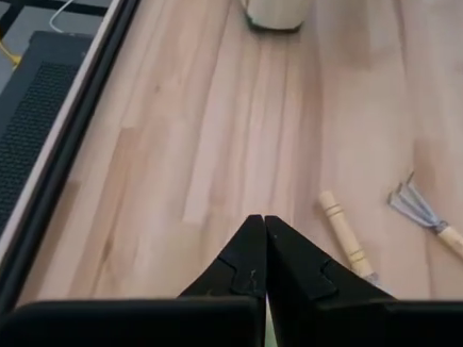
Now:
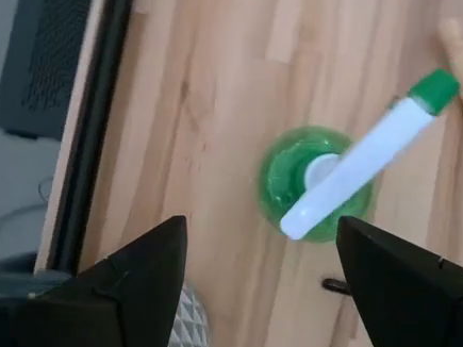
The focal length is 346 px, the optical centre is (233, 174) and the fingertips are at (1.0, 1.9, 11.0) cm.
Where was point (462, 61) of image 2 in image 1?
[339, 222]
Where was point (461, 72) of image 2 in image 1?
[340, 232]
